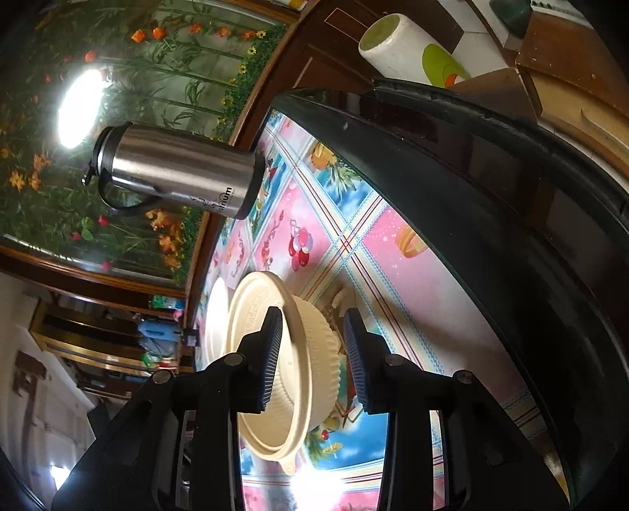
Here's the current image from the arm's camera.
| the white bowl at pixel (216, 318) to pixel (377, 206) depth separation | 18.8 cm |
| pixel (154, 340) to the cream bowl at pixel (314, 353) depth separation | 152.4 cm |
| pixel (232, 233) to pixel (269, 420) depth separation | 33.0 cm |
